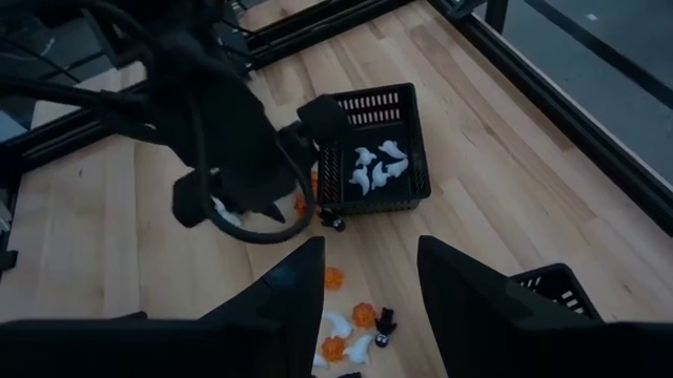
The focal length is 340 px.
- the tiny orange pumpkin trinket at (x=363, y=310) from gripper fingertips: 243 millimetres
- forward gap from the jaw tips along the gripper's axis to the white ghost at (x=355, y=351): 143 millimetres
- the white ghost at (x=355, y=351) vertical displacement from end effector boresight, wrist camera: down by 191 millimetres
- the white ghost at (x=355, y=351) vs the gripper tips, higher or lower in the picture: lower
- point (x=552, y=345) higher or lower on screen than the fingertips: lower
